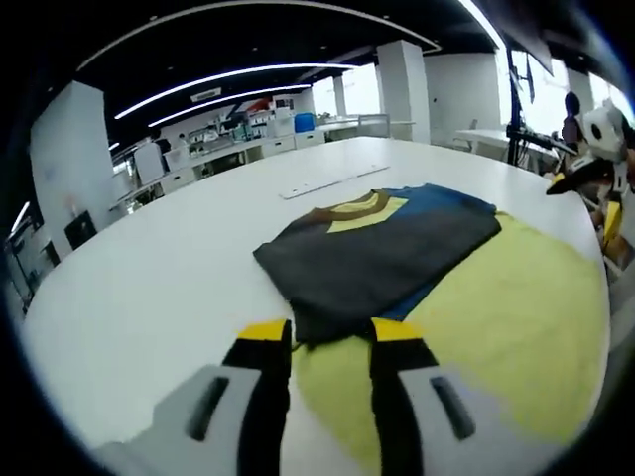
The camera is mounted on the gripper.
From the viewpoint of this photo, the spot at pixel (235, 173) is 29.3 inches away.
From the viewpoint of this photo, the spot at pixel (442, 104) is 134.4 inches away.
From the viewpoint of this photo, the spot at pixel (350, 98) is 194.9 inches away.
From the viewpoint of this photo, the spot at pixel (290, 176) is 22.0 inches away.
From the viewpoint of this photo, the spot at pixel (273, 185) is 20.0 inches away.
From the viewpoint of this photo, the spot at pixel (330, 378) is 4.7 inches away.
